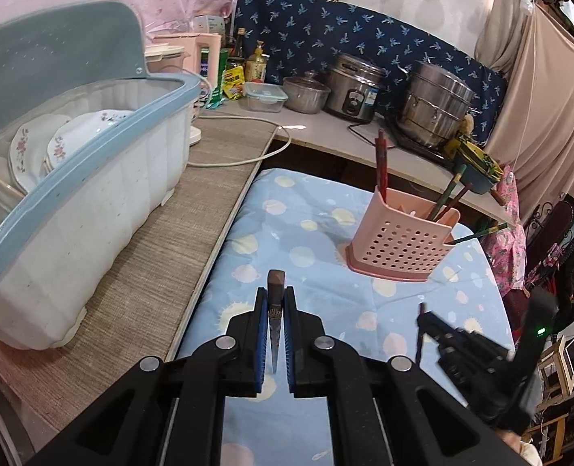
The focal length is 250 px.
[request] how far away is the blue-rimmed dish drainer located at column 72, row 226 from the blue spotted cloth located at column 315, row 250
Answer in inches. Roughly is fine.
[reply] 15 in
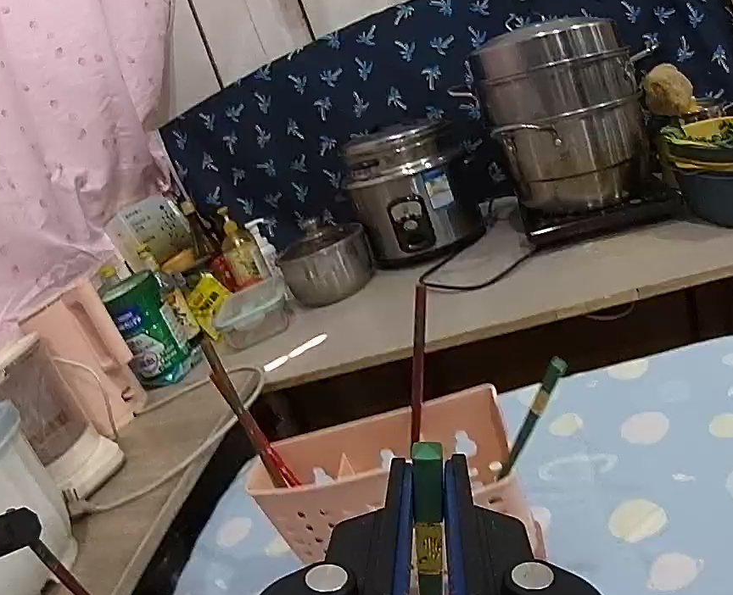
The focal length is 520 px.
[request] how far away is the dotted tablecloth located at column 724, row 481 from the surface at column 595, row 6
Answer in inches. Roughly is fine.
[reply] 41 in
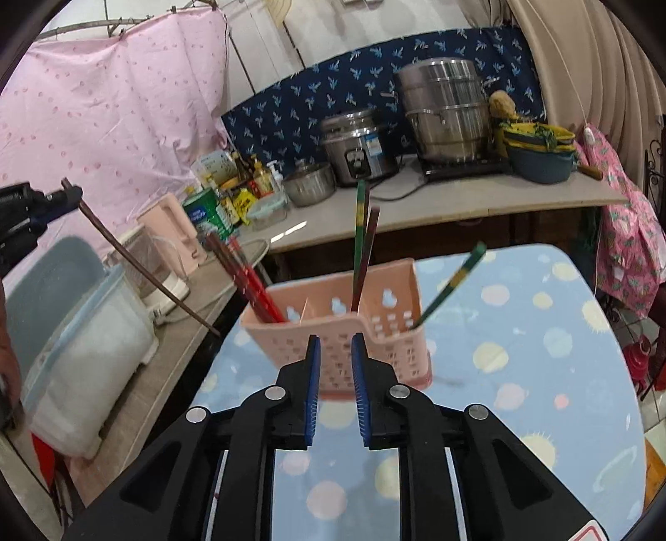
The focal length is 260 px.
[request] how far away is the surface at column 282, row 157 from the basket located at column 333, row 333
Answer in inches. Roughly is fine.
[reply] 45 in
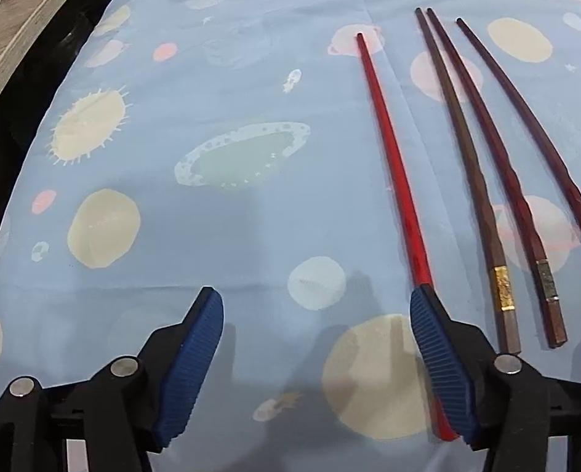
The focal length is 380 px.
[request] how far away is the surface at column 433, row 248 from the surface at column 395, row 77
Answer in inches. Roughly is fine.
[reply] 4 in
